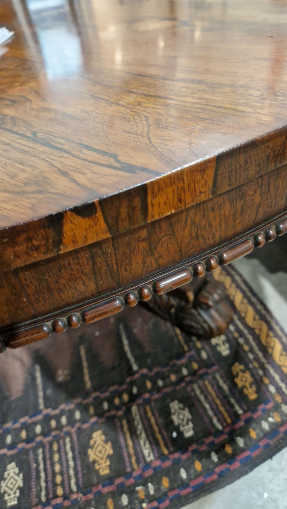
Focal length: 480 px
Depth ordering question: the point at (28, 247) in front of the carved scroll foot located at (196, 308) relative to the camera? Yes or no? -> yes
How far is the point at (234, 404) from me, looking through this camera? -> 101.1 centimetres
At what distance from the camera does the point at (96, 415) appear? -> 102.2 centimetres
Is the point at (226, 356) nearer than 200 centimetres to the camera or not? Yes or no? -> yes
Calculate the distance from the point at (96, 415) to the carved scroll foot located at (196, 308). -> 31.8 centimetres
